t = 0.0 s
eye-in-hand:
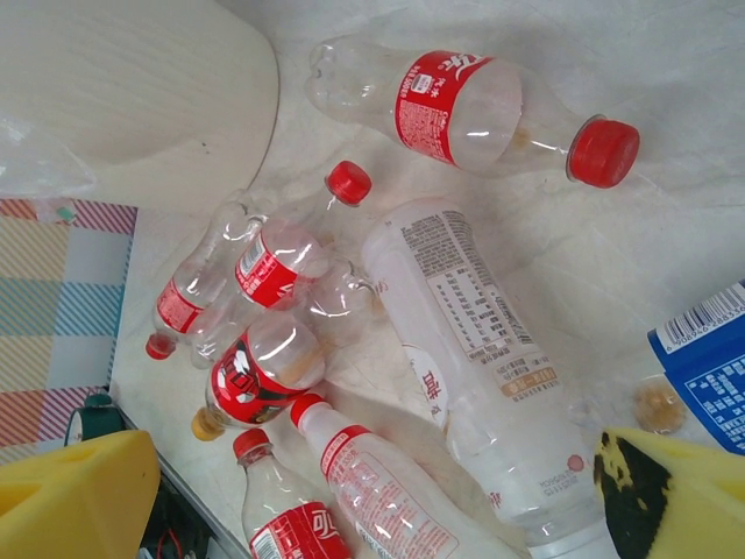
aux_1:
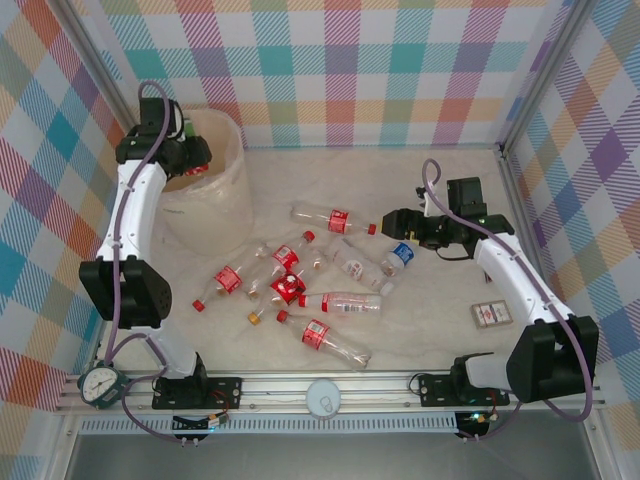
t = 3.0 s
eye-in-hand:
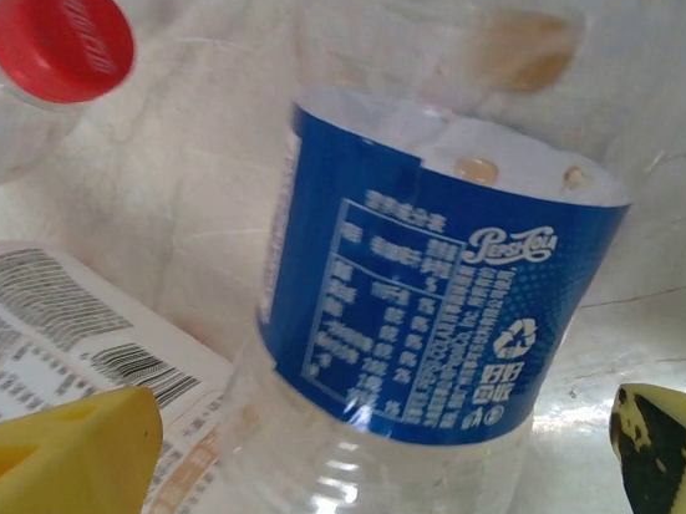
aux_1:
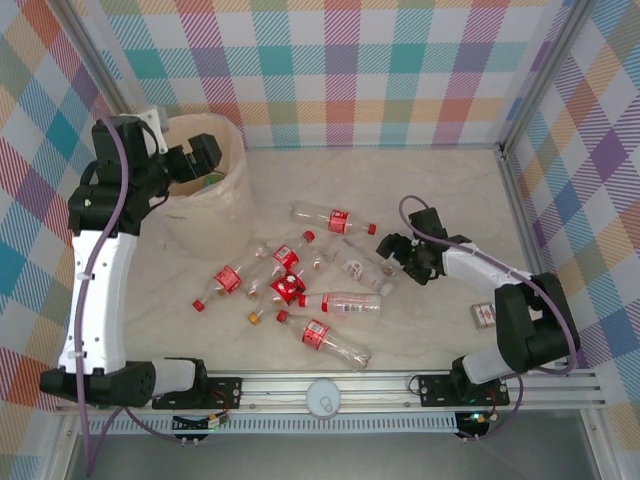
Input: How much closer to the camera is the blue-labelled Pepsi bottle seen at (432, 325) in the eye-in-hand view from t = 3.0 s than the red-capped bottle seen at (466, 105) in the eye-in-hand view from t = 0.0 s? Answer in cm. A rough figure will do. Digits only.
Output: 17
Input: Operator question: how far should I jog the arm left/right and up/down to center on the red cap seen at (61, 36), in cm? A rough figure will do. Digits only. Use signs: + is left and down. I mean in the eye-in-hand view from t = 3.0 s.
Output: (8, -6)
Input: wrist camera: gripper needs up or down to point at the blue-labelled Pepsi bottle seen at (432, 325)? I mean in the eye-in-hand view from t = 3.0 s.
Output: up
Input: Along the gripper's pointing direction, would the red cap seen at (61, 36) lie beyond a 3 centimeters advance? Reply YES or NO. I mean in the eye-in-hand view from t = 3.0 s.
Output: YES.
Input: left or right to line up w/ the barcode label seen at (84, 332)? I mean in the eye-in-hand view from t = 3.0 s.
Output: left
